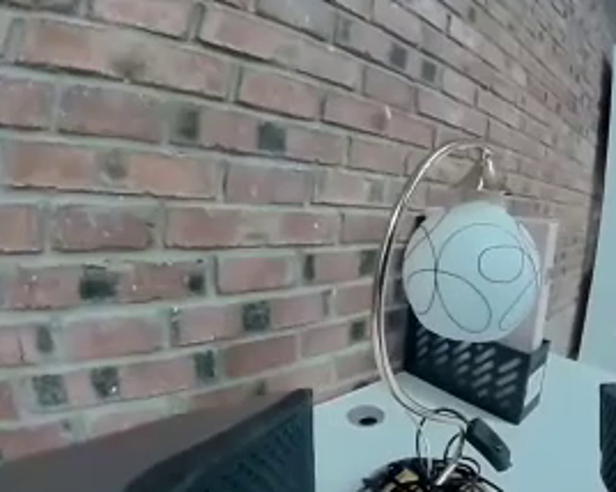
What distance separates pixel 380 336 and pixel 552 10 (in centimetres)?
116.0

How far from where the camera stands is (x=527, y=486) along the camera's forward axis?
1.069 ft

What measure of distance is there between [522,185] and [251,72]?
75.5 centimetres

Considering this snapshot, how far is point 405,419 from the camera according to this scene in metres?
0.504

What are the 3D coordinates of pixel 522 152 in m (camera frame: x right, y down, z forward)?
(0.554, -0.254, 0.774)

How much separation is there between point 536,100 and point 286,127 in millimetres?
765

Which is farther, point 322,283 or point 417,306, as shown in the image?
point 322,283

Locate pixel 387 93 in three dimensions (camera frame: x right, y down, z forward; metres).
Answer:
(0.115, -0.249, 0.525)

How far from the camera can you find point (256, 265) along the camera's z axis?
478 millimetres

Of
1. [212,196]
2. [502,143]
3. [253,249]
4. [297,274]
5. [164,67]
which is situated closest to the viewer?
[164,67]

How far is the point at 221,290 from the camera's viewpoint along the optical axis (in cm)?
46.0

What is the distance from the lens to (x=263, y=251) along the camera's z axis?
47.9cm

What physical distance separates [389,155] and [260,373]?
15.32 inches

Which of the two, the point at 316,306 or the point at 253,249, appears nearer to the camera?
the point at 253,249

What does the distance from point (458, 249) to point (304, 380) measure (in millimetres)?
377

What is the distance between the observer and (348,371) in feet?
1.932

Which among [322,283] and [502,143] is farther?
[502,143]

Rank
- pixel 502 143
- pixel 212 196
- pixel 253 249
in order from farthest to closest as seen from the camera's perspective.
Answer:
pixel 502 143, pixel 253 249, pixel 212 196

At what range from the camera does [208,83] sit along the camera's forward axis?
15.76 inches

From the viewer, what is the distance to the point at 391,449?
43.9 cm

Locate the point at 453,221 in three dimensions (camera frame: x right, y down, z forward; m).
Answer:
(0.120, -0.020, 0.271)

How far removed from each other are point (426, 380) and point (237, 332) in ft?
1.161

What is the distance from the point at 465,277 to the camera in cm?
24.9
